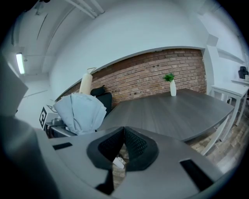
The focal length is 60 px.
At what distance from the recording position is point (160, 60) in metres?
0.742

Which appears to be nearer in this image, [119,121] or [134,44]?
[119,121]

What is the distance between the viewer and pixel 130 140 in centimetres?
8.4

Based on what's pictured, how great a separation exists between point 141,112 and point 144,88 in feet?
1.692

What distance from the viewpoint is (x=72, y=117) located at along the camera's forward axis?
9.3 cm

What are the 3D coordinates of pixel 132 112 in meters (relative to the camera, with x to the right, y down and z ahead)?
(0.074, 0.139, 0.581)

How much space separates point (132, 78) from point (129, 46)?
495 millimetres

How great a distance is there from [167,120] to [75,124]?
45.8cm

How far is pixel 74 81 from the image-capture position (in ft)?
3.673

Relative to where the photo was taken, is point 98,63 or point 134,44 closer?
point 134,44

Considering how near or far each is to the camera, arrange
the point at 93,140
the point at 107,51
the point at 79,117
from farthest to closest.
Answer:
the point at 107,51
the point at 79,117
the point at 93,140

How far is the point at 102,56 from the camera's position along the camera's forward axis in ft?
2.638

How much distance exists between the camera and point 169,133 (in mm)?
239

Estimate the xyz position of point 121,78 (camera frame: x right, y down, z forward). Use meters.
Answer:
(-0.067, -0.338, 0.981)

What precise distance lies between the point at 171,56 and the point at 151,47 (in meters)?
0.378

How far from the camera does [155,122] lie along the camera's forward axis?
1.161 feet

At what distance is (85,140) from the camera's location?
0.051 meters
